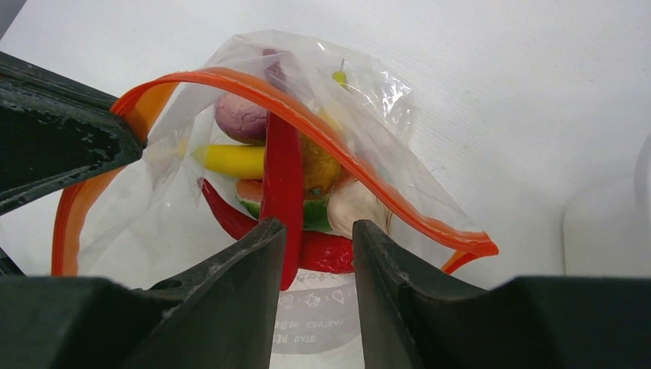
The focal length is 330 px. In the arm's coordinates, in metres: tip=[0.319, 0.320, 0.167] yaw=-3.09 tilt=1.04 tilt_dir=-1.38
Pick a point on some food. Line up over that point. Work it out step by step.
Food: at (240, 115)
Spot straight below the gripper: (343, 226)
Gap right in the picture ≈ -0.080 m
Gap up in the picture ≈ 0.084 m
Picture right, in the arm's axes = (cos(yaw), sin(yaw)) = (cos(-3.09), sin(-3.09)) = (-0.999, -0.052)
Picture up, in the arm's axes = (-sin(yaw), cos(yaw)) = (0.052, -0.999)
Move = gap right · picture right + gap up · picture up = -0.080 · (-0.999, -0.052) + 0.084 · (0.052, -0.999) = (0.084, -0.080) m
New position = tip + move = (0.319, 0.320) + (0.084, -0.080) = (0.403, 0.240) m
Length of the move = √(0.084² + (-0.080)²) = 0.116 m
Lined up to begin with (within 0.02 m)? 0.116 ≥ 0.02, so no
